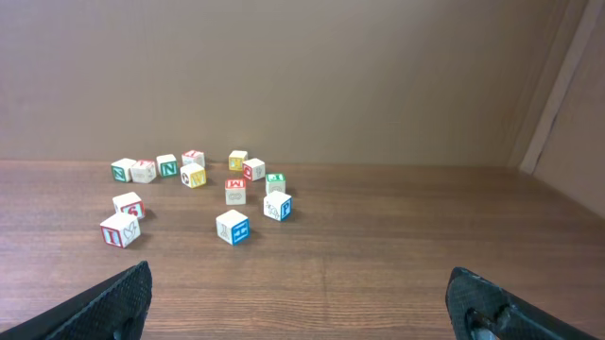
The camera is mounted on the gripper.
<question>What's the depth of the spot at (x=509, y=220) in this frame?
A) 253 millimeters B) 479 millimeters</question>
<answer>B) 479 millimeters</answer>
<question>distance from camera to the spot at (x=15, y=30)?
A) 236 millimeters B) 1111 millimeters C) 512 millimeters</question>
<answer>C) 512 millimeters</answer>
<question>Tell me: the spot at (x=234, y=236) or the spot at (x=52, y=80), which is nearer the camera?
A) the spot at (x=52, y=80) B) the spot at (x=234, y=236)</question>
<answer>B) the spot at (x=234, y=236)</answer>
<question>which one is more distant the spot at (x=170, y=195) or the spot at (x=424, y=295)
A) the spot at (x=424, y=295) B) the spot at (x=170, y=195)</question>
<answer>B) the spot at (x=170, y=195)</answer>
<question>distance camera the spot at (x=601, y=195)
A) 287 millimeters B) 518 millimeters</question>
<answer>B) 518 millimeters</answer>
